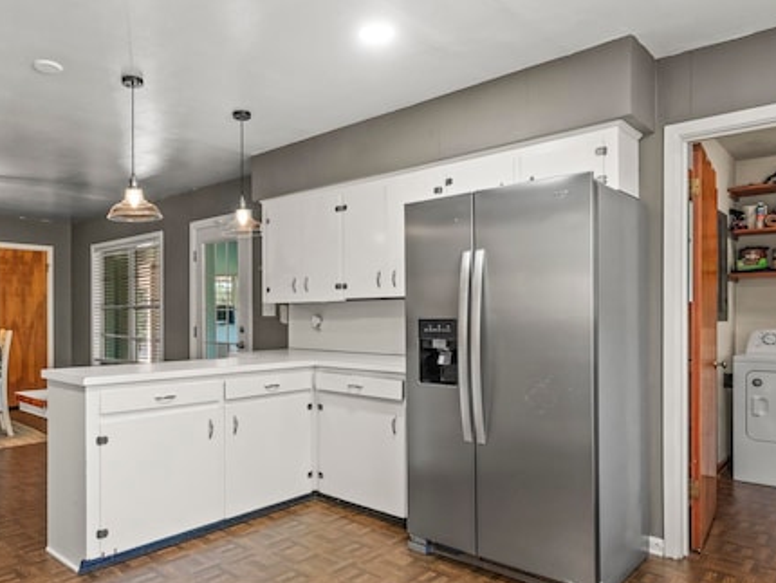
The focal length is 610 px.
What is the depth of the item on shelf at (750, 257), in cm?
449.6
